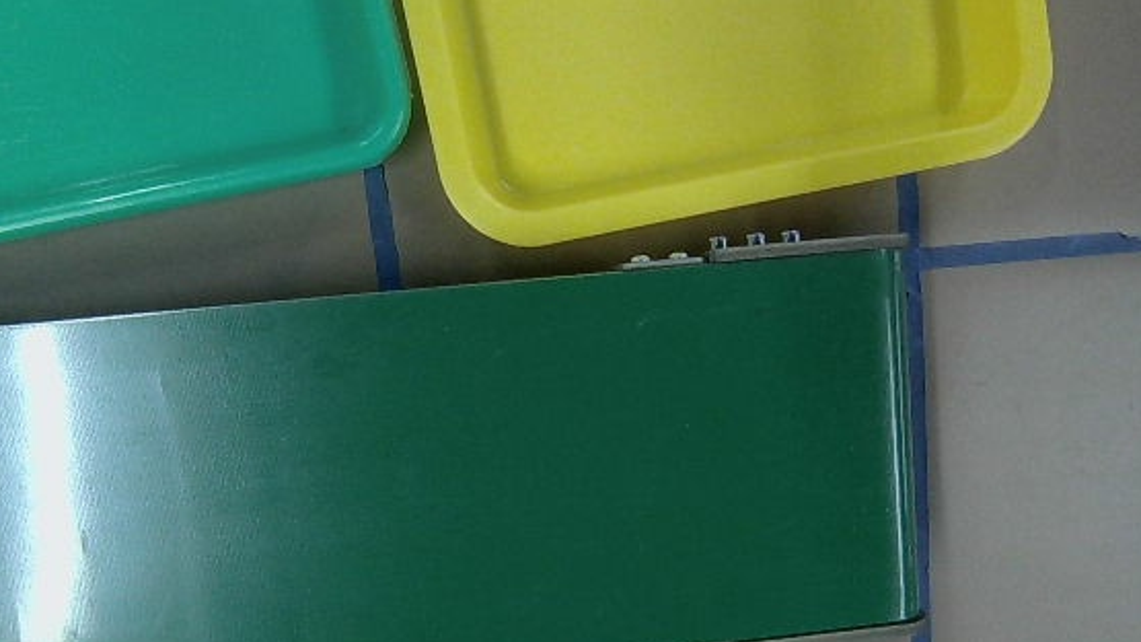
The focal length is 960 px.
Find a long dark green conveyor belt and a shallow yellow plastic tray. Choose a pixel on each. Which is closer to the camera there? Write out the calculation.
Long dark green conveyor belt: pixel (412, 501), depth: about 36.5 cm
Shallow yellow plastic tray: pixel (718, 50), depth: about 41.7 cm
Compare the depths: 36.5 < 41.7
Answer: long dark green conveyor belt
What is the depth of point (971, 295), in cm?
44.4
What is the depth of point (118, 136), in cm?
39.9
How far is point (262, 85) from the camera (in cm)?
40.2
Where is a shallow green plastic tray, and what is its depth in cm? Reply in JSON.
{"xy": [120, 70], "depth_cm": 39.6}
